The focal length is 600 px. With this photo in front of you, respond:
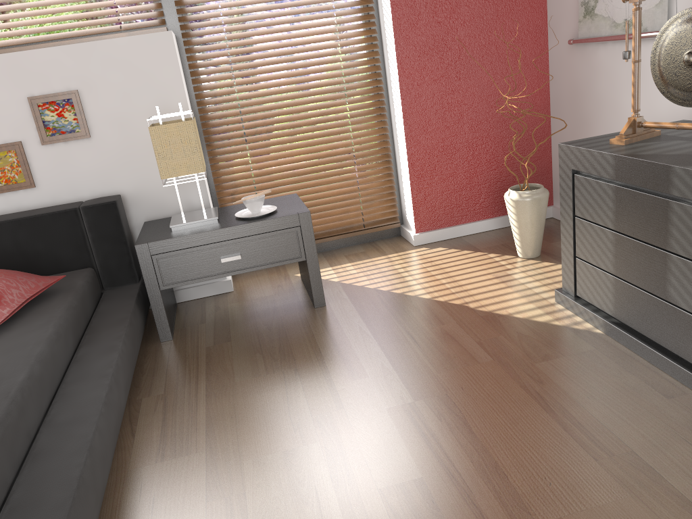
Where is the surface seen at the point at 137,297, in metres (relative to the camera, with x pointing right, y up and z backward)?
(-0.86, -0.16, -2.48)

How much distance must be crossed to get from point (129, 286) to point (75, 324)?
51 centimetres

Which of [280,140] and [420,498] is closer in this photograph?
[420,498]

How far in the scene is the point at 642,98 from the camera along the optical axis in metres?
2.44

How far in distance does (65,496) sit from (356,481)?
665mm

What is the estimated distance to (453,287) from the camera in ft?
8.42

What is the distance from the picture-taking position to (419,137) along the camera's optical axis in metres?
3.01

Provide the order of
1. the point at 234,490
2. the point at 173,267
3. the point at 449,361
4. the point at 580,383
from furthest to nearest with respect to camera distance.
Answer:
the point at 173,267, the point at 449,361, the point at 580,383, the point at 234,490

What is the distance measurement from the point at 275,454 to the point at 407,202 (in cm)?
184

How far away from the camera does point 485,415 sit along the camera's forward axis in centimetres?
167

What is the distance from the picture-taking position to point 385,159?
10.4 feet

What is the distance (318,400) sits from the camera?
1.87m

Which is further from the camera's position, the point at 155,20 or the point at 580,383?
the point at 155,20

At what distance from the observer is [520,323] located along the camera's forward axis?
2.17 metres

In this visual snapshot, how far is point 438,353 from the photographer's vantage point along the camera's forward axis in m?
2.05

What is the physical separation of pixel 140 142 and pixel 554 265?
190cm

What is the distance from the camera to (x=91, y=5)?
2.69 meters

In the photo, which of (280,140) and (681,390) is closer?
(681,390)

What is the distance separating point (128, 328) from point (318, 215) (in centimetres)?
131

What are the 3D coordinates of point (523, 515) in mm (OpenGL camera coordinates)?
(389, -561, -1314)

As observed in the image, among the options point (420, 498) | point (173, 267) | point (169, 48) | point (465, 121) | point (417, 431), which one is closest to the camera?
point (420, 498)

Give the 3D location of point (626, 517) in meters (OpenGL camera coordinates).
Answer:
(0.59, -0.55, -1.27)

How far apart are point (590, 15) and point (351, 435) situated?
6.93ft
